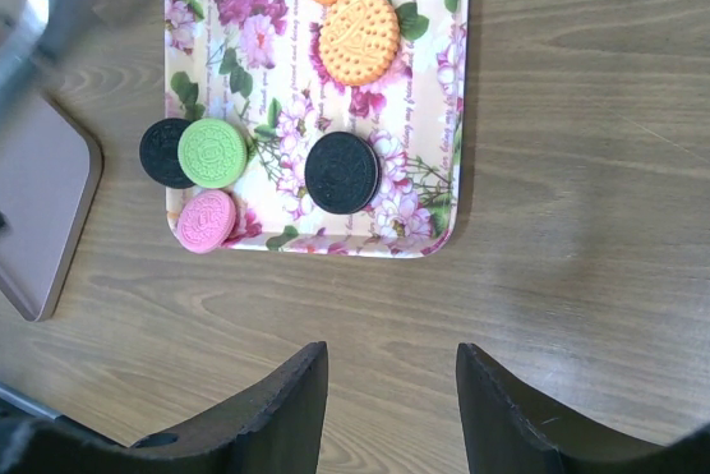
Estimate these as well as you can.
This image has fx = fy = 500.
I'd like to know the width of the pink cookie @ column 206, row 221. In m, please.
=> 0.045 meters
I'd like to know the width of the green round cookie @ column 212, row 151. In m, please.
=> 0.046 meters
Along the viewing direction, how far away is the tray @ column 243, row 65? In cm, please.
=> 32.1 centimeters
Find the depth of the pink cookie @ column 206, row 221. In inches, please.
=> 12.9 inches
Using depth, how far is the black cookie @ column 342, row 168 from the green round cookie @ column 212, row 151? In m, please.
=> 0.098 meters
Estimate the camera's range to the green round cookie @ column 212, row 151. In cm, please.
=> 31.9 centimeters
